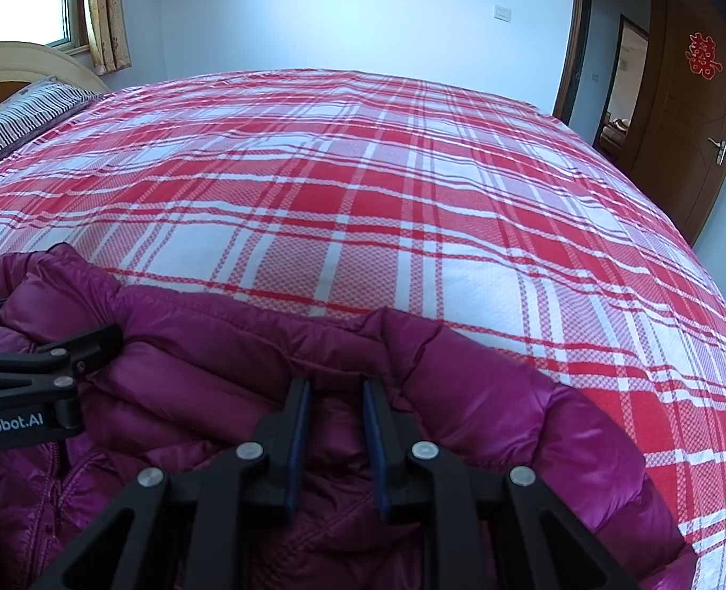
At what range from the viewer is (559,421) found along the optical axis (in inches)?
3.88

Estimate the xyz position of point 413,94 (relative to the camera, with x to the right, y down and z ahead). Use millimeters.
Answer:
(116, -427, 594)

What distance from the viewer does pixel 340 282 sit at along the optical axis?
0.157 meters

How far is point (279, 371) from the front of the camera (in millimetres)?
115

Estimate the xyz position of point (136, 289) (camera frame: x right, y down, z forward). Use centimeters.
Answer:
(-10.8, -0.4, 12.9)

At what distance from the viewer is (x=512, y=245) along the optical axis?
0.672 feet

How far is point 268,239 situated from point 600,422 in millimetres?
185

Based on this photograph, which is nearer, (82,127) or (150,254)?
(150,254)

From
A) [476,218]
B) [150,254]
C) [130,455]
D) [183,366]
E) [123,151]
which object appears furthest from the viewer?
[123,151]

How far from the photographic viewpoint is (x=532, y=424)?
0.329ft

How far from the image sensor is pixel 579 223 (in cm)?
25.6

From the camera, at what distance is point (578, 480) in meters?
0.081

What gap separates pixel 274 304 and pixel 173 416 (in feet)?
0.220

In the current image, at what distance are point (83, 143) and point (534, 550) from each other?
68.9 centimetres

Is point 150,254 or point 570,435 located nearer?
point 570,435

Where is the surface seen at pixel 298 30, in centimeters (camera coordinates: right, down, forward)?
(-31.5, -151.0, 136.7)

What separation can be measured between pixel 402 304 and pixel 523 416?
7.5cm

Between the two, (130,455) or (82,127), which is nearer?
(130,455)

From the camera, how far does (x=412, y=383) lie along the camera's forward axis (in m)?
0.117

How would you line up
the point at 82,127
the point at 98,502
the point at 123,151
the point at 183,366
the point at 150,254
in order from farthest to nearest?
the point at 82,127 → the point at 123,151 → the point at 150,254 → the point at 183,366 → the point at 98,502

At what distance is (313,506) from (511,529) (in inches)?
2.37

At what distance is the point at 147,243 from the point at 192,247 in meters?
0.036

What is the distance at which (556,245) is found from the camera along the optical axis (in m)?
0.218
